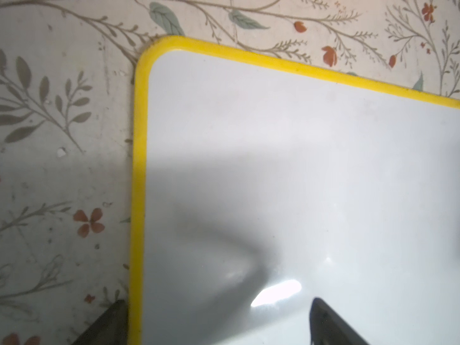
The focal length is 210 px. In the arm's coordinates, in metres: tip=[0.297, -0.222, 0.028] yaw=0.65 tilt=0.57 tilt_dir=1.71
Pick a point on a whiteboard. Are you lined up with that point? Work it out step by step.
Whiteboard: at (332, 186)
Where the gripper would land: (209, 295)
Gap right in the picture ≈ 0.075 m
Gap up in the picture ≈ 0.052 m
Picture right, in the arm's axes = (cos(yaw), sin(yaw)) = (cos(0.65), sin(0.65)) = (0.796, 0.605)
Picture up, in the arm's axes = (-sin(yaw), cos(yaw)) = (-0.605, 0.796)
Move = gap right × picture right + gap up × picture up = 0.075 × (0.796, 0.605) + 0.052 × (-0.605, 0.796) = (0.028, 0.087) m
New position = tip + move = (0.297, -0.222) + (0.028, 0.087) = (0.325, -0.135) m
Distance to move = √(0.028² + 0.087²) = 0.091 m
Lined up (within 0.02 m)? 0.091 ≥ 0.02, so no
